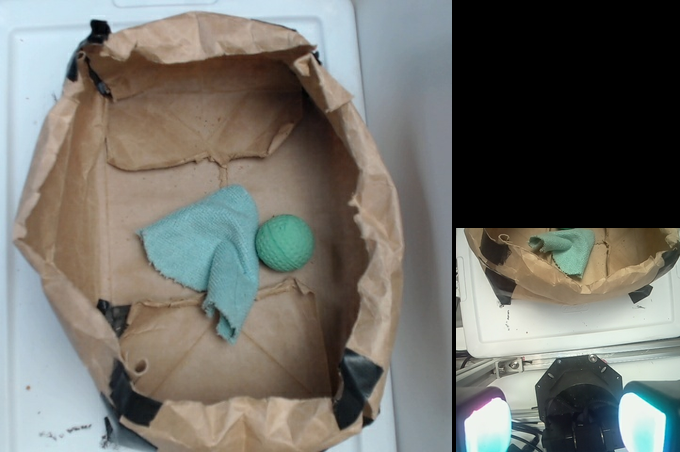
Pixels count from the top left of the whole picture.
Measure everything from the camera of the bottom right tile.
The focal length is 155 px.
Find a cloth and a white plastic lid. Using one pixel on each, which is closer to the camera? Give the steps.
Cloth: pixel (568, 244), depth ≈ 23.1 cm
White plastic lid: pixel (570, 328), depth ≈ 27.4 cm
Comparison: 23.1 < 27.4
Closer: cloth
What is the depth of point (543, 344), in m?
0.277
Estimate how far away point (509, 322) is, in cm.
27.9
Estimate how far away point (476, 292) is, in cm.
28.0
